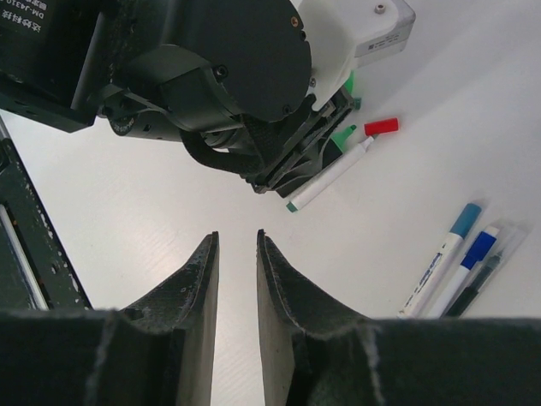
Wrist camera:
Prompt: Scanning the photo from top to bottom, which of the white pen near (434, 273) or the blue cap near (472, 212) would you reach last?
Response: The white pen

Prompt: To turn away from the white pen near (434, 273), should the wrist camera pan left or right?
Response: Left

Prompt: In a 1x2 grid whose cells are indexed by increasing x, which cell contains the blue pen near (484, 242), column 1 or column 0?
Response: Column 1

